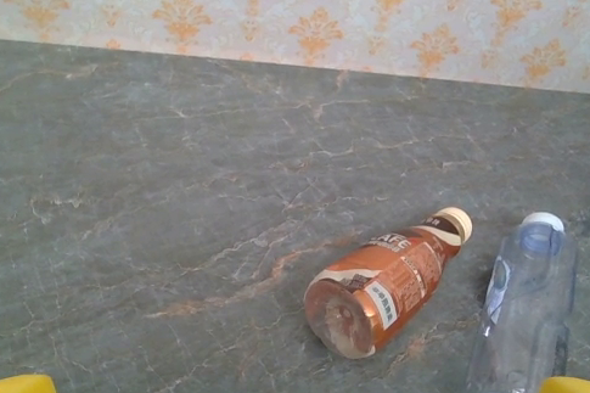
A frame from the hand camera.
Width-wise, the brown coffee bottle at <387, 292> comes in at 55 millimetres.
As the crow flies, the brown coffee bottle at <387, 292> to the grey table at <125, 173> is 235 millimetres.
The distance from the camera to the brown coffee bottle at <387, 292> comes out to 285 millimetres.
